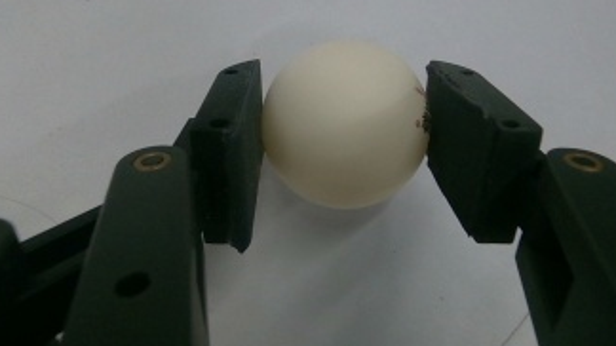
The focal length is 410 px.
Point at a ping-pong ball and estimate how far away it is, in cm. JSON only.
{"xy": [343, 135], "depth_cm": 7.9}
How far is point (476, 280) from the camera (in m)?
0.12
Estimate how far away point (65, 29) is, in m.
0.11
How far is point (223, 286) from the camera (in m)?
0.10
